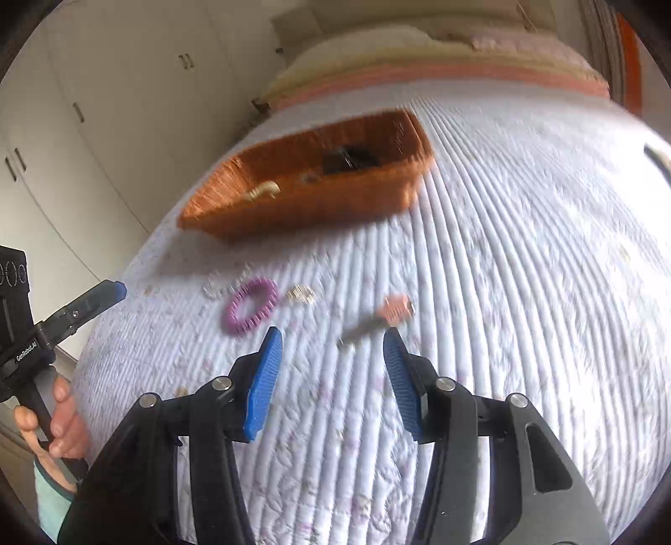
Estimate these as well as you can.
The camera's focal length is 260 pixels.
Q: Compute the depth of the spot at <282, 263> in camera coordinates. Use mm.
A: 248
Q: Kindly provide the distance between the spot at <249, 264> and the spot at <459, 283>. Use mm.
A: 205
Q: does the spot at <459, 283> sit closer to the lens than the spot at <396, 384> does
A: No
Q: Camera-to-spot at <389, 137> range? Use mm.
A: 306
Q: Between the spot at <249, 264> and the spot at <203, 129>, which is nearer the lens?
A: spot at <249, 264>
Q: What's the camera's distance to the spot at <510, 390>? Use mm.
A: 115
